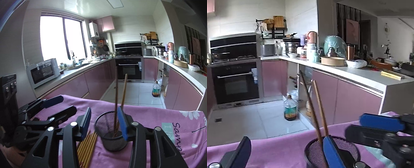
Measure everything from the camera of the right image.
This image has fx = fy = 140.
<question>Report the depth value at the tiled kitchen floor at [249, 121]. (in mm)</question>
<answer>1678 mm</answer>
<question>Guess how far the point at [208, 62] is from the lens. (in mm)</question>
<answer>1916 mm</answer>
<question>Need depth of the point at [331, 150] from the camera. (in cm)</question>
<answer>9.9 cm</answer>
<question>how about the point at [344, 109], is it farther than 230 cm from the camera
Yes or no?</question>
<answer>no</answer>
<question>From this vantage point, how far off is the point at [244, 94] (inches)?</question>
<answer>82.3 in</answer>
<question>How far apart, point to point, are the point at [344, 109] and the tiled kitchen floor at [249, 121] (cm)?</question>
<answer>129.6 cm</answer>
